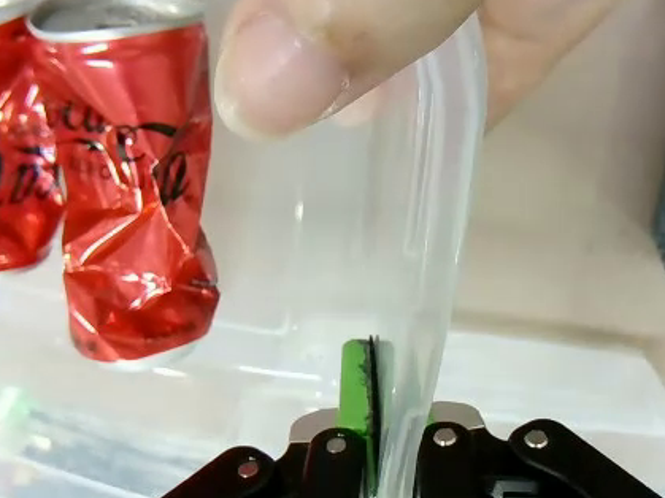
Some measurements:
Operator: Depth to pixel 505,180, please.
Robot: about 35.5 cm
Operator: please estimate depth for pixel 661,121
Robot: about 31.5 cm
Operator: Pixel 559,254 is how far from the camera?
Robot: about 37.7 cm
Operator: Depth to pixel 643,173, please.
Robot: about 33.5 cm
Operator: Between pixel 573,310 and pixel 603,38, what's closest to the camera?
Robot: pixel 603,38
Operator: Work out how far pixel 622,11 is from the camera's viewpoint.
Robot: about 28.5 cm
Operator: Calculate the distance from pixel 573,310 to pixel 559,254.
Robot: about 5.3 cm
